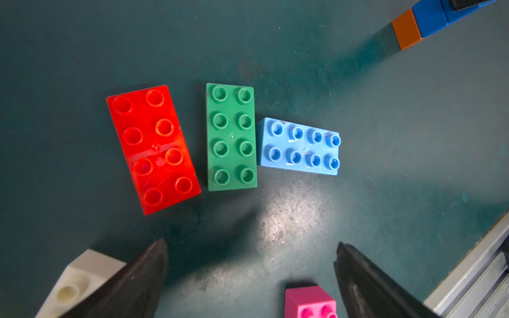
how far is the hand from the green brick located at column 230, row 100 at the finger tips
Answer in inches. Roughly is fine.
3 inches.
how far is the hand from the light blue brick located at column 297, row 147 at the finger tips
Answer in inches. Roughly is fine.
3 inches.
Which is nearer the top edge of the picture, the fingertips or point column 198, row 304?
The fingertips.
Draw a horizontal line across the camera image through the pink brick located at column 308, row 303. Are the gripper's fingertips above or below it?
Above.
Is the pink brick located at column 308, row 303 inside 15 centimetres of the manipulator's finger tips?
Yep.
